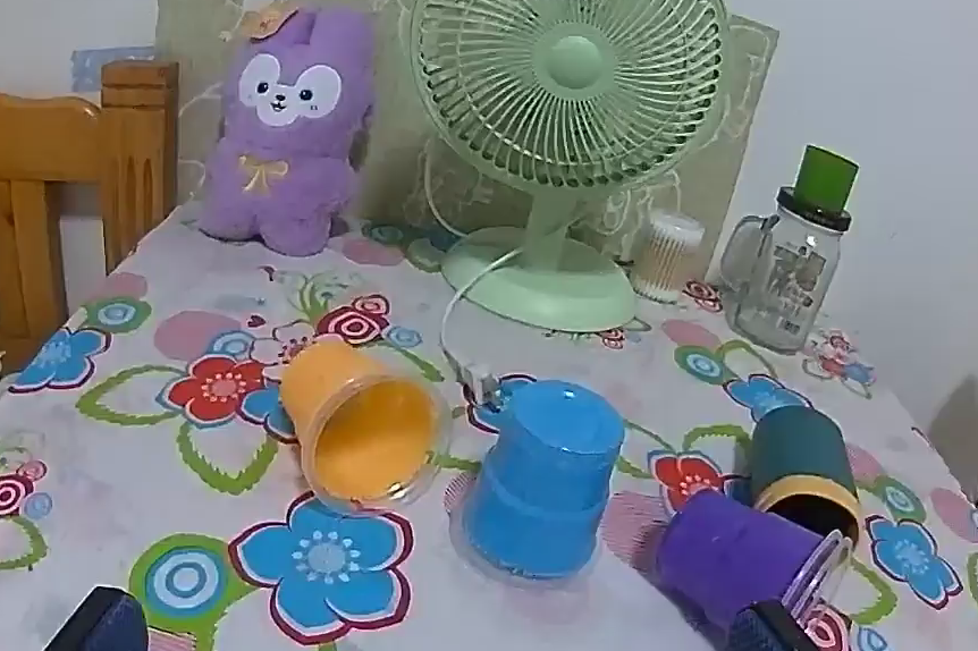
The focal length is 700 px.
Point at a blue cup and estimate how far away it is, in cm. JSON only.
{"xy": [533, 510], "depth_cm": 30.1}
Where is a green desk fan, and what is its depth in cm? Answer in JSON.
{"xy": [565, 24], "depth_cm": 38.5}
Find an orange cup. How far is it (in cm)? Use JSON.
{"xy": [369, 423], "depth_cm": 38.1}
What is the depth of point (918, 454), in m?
0.48
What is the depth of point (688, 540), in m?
0.30
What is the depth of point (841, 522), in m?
0.35
